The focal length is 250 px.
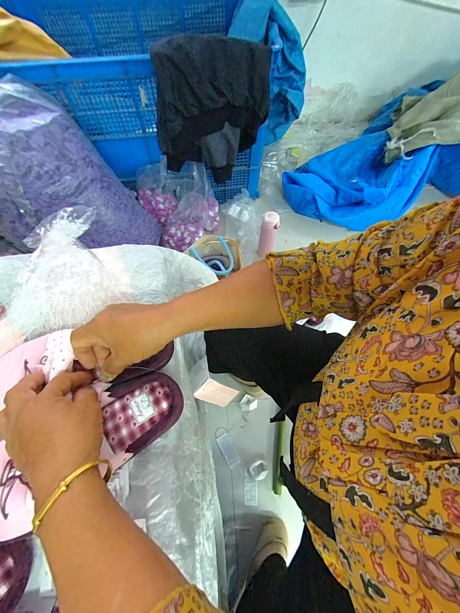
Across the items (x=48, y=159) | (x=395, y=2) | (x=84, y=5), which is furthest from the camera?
(x=395, y=2)

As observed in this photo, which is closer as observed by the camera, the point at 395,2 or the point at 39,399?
the point at 39,399

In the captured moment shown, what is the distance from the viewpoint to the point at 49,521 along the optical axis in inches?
7.17

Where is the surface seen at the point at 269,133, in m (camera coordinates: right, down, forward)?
(0.200, -0.865, 1.229)

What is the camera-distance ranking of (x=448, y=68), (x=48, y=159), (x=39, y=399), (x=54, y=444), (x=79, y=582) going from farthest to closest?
(x=448, y=68), (x=48, y=159), (x=39, y=399), (x=54, y=444), (x=79, y=582)

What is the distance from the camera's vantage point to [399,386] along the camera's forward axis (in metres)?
0.202

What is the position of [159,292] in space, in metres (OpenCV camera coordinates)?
(-0.116, -0.023, 0.404)

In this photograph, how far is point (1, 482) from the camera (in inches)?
9.88

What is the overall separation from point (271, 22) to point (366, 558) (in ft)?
3.696

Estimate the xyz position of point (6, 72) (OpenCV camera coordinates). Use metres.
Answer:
(-0.575, -0.601, 0.630)

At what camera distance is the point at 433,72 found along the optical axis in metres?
1.320

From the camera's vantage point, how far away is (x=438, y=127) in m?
1.017

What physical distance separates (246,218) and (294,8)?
2.978 feet

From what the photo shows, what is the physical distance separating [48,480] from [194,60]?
88.2cm

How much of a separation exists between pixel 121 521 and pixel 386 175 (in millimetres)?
1378

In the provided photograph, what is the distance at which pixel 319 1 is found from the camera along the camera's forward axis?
1077mm

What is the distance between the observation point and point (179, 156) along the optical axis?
889 millimetres

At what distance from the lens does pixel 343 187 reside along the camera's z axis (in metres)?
1.088

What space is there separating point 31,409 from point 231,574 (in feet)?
2.400

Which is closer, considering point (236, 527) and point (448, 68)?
point (236, 527)

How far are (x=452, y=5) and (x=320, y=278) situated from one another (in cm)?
186.2

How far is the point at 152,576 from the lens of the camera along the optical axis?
0.170m

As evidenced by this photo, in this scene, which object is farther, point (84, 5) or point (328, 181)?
point (328, 181)
